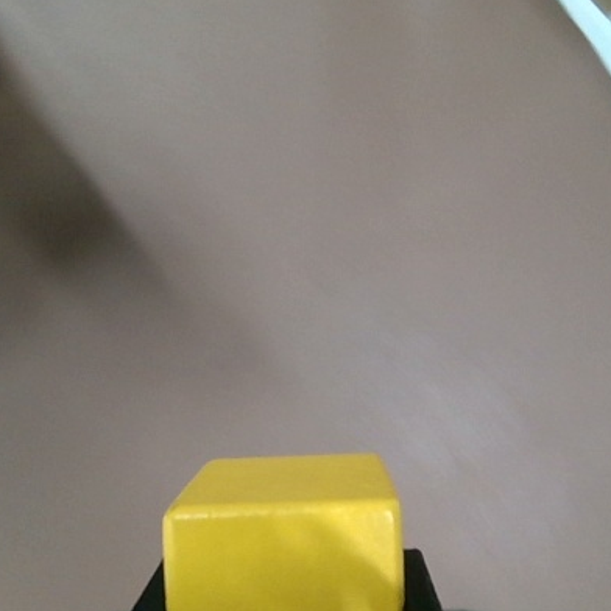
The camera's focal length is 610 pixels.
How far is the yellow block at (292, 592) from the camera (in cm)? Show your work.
Physical size ≈ 5.0 cm
Opposite edges: (165, 592), (402, 592)
Apparent size = 402 - 165 = 237 px
Depth = focal length · physical size / apparent size = 610 · 5.0 / 237 = 12.9 cm
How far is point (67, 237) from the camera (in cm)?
44.3
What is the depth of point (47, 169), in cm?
43.7
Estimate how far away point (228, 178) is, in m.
0.447
